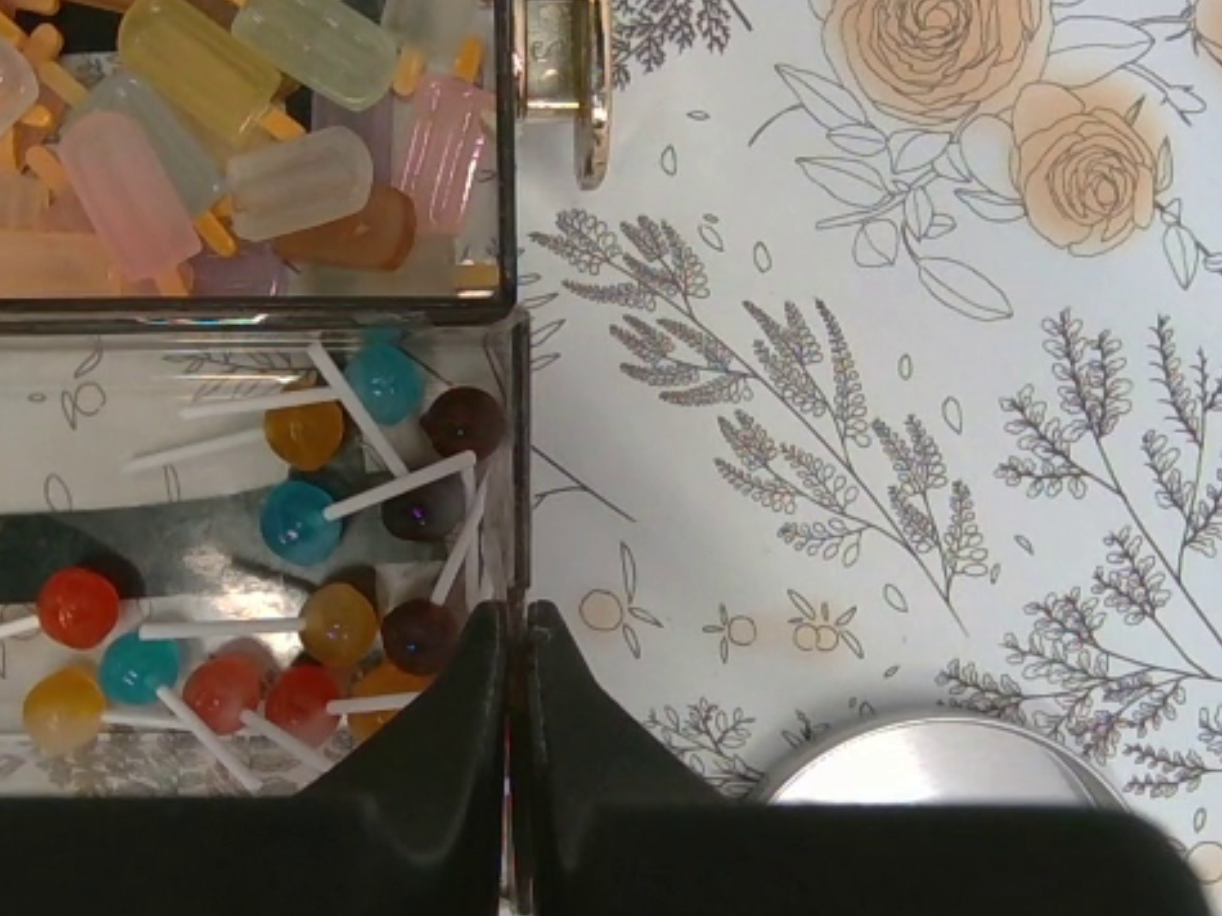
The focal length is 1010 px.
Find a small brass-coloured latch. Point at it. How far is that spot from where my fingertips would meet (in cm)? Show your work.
Where the fingertips would meet: pixel (518, 625), depth ~ 14.9 cm
Small brass-coloured latch: pixel (564, 19), depth ~ 16.7 cm
Ahead = object depth - fingertip depth = 16.7 - 14.9 = 1.8 cm
Right of the fingertips ~ 0.7 cm
Down from the fingertips ~ -9.8 cm
Total distance = sqrt(ahead**2 + right**2 + down**2) = sqrt(1.8**2 + 0.7**2 + (-9.8)**2) = 10.0 cm
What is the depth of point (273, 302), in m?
0.170
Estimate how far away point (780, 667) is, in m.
0.197
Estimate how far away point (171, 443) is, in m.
0.189
